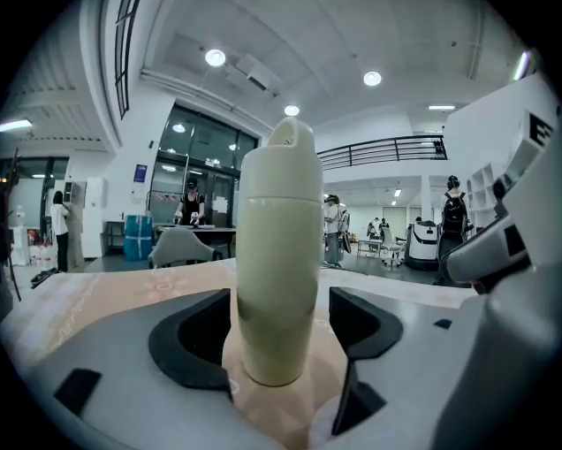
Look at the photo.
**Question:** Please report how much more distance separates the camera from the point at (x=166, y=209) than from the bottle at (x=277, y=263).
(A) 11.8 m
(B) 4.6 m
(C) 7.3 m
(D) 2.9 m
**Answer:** (D) 2.9 m

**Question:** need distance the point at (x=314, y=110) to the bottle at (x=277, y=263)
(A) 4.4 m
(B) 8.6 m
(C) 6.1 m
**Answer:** (C) 6.1 m

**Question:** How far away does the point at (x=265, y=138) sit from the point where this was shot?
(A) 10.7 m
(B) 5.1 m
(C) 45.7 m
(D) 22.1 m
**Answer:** (B) 5.1 m

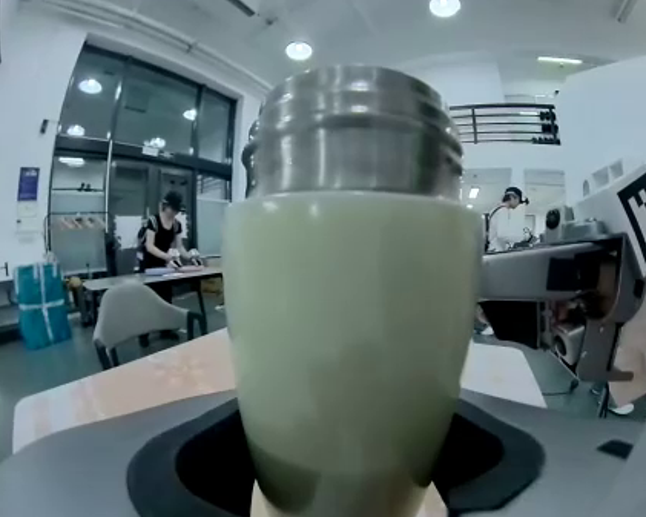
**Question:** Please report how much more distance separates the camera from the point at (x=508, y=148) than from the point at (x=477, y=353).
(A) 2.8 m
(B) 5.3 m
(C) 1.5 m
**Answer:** (A) 2.8 m

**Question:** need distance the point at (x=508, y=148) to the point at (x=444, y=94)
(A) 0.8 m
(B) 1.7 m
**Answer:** (B) 1.7 m

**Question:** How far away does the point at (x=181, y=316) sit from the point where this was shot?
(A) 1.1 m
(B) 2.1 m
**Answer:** (A) 1.1 m

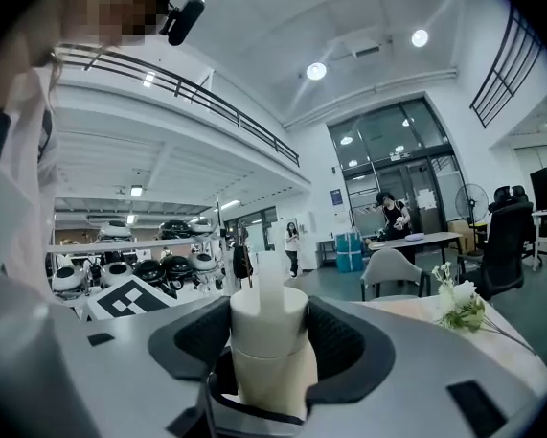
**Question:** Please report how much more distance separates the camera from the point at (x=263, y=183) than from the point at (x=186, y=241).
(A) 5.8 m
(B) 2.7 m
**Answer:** (B) 2.7 m

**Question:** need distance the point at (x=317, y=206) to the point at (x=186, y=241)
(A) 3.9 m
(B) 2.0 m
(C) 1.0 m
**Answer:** (A) 3.9 m

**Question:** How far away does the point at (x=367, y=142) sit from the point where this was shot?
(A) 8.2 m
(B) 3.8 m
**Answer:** (B) 3.8 m

